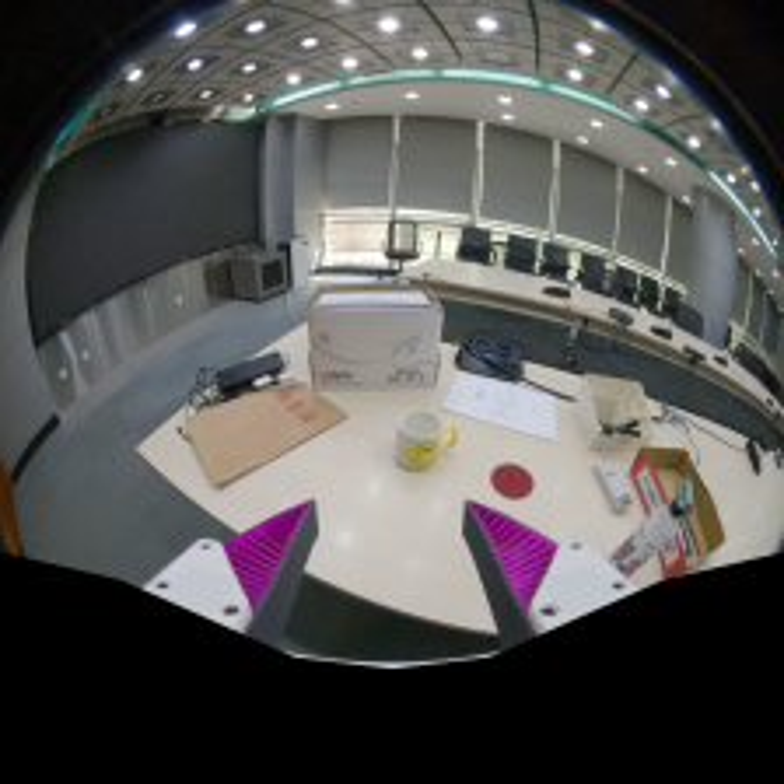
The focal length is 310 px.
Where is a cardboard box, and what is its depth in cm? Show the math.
Position in the image: (362, 337)
Endpoints: (309, 337), (439, 337)
Size in the image = 439 - 309 = 130 px
Physical size ≈ 31.0 cm
Distance = focal length * physical size / size in the image = 310 * 31.0 / 130 = 73.9 cm
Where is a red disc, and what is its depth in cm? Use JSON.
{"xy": [516, 484], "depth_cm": 54.7}
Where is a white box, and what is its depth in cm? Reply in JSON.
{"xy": [600, 397], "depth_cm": 65.7}
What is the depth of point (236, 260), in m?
3.423
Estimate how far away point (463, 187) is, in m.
4.029
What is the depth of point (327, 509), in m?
0.492
